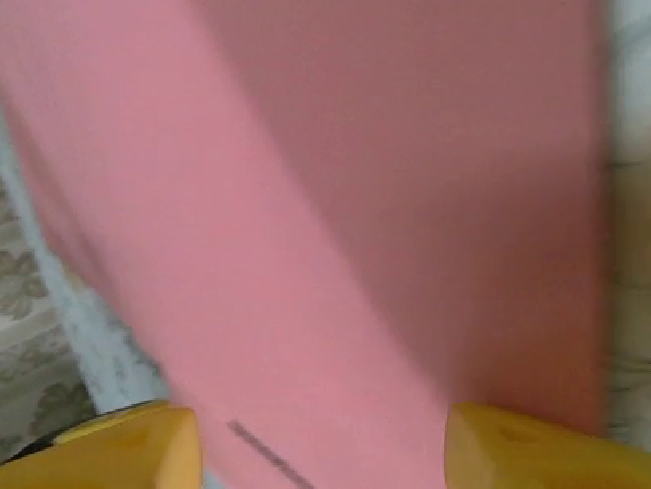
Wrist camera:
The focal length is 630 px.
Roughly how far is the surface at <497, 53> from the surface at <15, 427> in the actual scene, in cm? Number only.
64.5

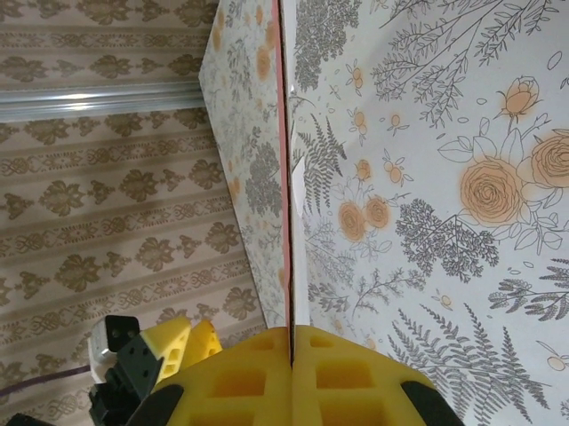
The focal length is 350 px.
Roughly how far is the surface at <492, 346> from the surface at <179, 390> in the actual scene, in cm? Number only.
23.7

